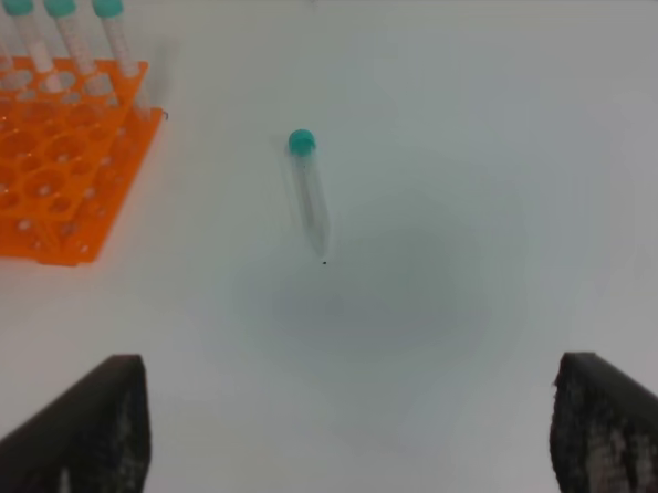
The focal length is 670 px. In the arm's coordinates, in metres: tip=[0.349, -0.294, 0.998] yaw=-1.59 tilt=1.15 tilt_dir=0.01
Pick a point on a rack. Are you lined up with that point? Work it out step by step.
Rack: at (40, 178)
Spot straight below the gripper: below the picture
Offset right in the picture: about -0.203 m
Offset up in the picture: about 0.285 m
Picture right, in the arm's axes = (cos(yaw), sin(yaw)) = (cos(-1.59), sin(-1.59)) = (-0.019, -1.000)
Picture up, in the arm's axes = (-sin(yaw), cos(yaw)) = (1.000, -0.019)
Move = offset right * picture right + offset up * picture up = -0.203 * (-0.019, -1.000) + 0.285 * (1.000, -0.019) = (0.289, 0.198) m
New position = tip + move = (0.349, -0.294) + (0.289, 0.198) = (0.638, -0.096) m
Distance to move = sqrt(0.289^2 + 0.198^2) = 0.350 m
Lined up (within 0.02 m)? 0.350 >= 0.02, so no
